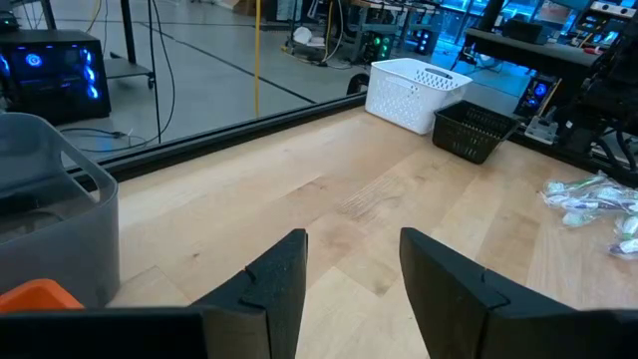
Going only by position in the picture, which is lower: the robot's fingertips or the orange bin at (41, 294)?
The orange bin at (41, 294)

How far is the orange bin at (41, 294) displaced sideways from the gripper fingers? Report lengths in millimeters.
139 millimetres to the left

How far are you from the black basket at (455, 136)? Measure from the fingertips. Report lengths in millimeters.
450 millimetres

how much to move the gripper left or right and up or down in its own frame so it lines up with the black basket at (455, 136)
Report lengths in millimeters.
197 millimetres to the right; 48 millimetres down

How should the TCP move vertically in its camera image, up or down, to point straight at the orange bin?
Down

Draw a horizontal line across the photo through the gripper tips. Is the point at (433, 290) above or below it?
Below

